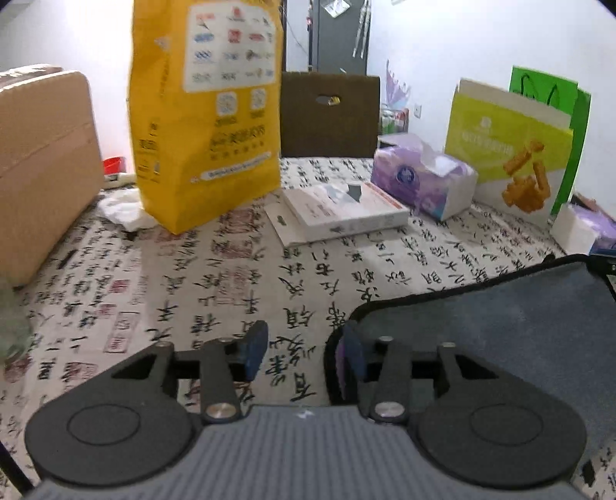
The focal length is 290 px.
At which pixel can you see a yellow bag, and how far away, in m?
(208, 112), 0.245 m

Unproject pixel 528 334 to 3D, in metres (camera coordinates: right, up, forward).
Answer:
(0.188, -0.067, 0.184)

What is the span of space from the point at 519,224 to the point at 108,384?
0.503m

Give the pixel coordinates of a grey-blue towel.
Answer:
(512,319)

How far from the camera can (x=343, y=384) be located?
0.554ft

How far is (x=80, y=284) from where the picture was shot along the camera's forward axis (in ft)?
0.775

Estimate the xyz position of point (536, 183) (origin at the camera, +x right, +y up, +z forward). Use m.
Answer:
(0.361, 0.115, 0.334)

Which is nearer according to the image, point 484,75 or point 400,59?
point 484,75

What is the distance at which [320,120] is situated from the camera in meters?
1.004

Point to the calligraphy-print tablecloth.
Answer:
(216, 292)

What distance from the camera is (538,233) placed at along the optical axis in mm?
347

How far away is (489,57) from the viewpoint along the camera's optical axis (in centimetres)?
83.3

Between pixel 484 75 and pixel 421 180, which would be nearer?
pixel 421 180

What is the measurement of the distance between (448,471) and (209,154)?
1.006 ft

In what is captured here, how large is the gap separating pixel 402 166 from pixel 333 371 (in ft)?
0.962

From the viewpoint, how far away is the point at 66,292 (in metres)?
0.225

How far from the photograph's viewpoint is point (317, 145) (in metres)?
1.058

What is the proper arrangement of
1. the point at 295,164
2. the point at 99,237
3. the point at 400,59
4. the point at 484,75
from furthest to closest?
the point at 400,59 > the point at 484,75 > the point at 295,164 > the point at 99,237

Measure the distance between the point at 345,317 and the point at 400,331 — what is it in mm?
48

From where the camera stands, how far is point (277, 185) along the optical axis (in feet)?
1.307
